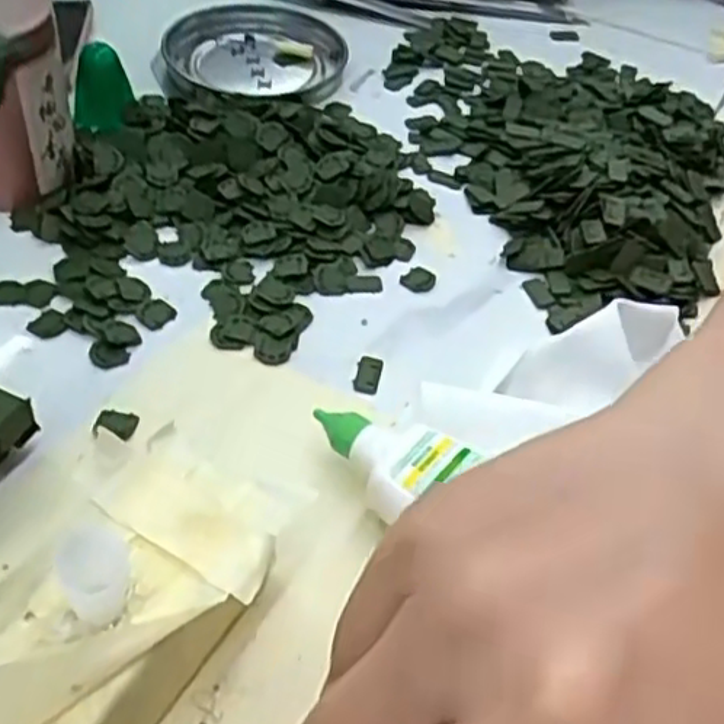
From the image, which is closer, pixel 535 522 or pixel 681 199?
pixel 535 522

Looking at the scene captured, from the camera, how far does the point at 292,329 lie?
0.275 metres

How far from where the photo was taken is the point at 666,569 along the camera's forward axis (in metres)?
0.128

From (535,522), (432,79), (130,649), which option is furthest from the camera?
(432,79)

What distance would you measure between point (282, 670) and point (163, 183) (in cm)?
18.3

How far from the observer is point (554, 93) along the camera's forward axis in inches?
14.67

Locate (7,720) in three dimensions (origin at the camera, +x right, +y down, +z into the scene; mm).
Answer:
(-62, 63, 153)

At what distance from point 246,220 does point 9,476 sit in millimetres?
122

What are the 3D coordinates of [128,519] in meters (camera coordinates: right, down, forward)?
(-0.051, 0.034, 0.191)

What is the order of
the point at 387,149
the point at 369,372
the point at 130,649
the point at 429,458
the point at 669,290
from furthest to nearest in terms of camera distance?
the point at 387,149
the point at 669,290
the point at 369,372
the point at 429,458
the point at 130,649

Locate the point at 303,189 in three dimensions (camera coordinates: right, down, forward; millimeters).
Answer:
(-22, -63, 319)

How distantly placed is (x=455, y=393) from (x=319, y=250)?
0.079 meters

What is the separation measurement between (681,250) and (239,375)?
0.520ft

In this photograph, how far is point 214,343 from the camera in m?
0.271

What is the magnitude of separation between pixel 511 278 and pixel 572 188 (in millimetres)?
44

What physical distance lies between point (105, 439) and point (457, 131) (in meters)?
0.219

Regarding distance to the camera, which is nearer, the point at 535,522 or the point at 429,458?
the point at 535,522

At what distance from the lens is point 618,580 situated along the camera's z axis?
0.124 meters

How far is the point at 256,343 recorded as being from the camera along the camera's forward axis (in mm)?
272

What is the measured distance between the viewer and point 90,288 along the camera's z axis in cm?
27.8

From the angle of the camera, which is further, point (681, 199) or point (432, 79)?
point (432, 79)

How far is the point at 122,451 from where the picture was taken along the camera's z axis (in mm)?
202

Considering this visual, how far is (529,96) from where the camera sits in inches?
14.74
